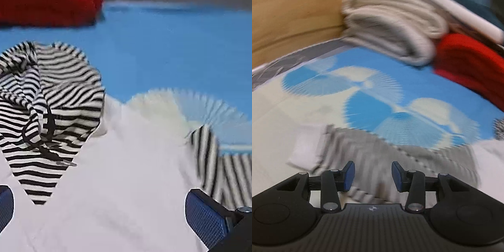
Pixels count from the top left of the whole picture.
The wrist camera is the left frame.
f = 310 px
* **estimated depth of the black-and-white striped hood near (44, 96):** 51.4 cm
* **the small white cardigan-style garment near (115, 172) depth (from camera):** 43.6 cm
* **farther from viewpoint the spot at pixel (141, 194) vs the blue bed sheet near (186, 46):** The blue bed sheet near (186, 46)
